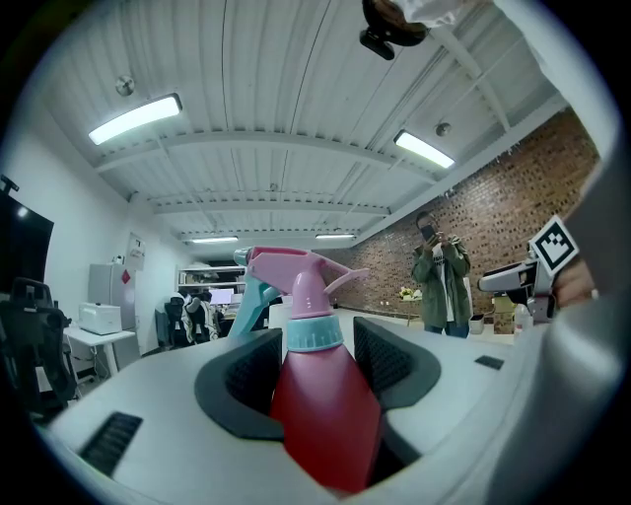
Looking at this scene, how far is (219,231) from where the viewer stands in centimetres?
332.2

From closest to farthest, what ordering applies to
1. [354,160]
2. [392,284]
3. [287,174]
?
1. [354,160]
2. [287,174]
3. [392,284]

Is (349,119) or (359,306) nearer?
(349,119)

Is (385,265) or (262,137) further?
(385,265)

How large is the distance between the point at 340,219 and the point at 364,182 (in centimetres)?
129.2

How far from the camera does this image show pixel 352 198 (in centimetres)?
287.7

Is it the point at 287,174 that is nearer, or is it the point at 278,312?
the point at 278,312

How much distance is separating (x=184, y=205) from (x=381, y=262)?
4484mm

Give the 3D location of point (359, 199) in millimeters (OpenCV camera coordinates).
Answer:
(861, -1005, 2820)

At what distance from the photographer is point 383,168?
187.6 cm

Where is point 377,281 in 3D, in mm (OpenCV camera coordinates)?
(1626, 840, 3762)

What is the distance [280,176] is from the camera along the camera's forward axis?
2053 mm

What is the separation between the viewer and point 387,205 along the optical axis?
3.250m

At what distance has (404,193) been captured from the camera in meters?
2.781

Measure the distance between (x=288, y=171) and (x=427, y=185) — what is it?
259.0 cm

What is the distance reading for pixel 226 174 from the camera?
1797 millimetres

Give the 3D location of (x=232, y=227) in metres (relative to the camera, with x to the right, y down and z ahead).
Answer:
(-2.021, -0.550, 3.300)

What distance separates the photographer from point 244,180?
200.9cm

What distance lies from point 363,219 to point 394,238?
0.976 metres

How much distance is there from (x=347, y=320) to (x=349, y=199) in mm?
2946

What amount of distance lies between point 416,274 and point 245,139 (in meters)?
1.974

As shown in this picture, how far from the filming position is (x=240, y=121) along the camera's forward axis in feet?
3.761

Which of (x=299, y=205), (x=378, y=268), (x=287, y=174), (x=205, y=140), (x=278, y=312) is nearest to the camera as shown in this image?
(x=278, y=312)
